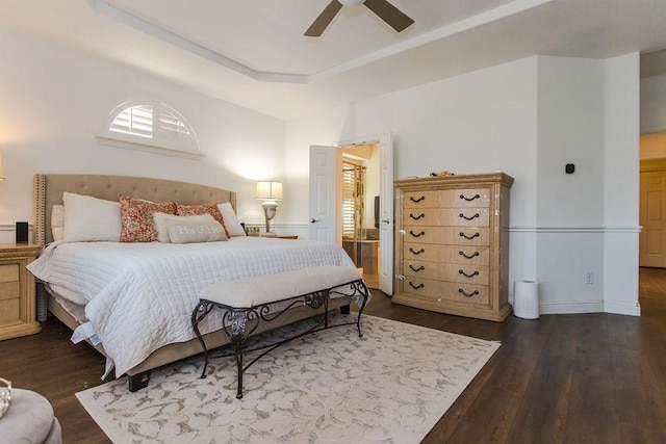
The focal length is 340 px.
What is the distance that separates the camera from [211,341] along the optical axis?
2.18 m

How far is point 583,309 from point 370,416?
10.0 feet

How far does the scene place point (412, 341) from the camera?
266cm

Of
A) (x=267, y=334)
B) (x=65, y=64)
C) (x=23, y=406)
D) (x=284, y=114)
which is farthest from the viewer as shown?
(x=284, y=114)

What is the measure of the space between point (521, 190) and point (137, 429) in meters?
3.73

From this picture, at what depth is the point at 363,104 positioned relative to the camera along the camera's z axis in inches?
188

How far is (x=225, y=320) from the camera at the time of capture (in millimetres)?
2166

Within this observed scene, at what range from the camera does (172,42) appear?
319 cm

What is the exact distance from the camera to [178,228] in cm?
297

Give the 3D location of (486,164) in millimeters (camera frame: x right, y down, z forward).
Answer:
(1697, -633, 3785)

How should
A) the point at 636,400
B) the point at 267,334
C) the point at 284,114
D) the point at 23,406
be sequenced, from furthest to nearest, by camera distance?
the point at 284,114
the point at 267,334
the point at 636,400
the point at 23,406

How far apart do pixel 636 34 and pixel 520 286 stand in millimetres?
2467

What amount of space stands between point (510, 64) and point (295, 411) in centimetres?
384

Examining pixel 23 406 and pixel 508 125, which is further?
pixel 508 125

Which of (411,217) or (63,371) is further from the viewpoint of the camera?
(411,217)

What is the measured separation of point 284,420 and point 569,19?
11.7ft

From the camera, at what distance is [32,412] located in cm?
77

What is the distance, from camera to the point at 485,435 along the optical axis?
152 cm

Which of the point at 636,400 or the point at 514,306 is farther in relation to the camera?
the point at 514,306

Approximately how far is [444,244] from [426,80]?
2.00m

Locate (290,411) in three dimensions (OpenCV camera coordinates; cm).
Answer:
(-21, 94, 170)

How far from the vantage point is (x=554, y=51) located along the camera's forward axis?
3375mm

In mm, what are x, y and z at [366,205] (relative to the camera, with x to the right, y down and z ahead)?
(699, -344, 7078)
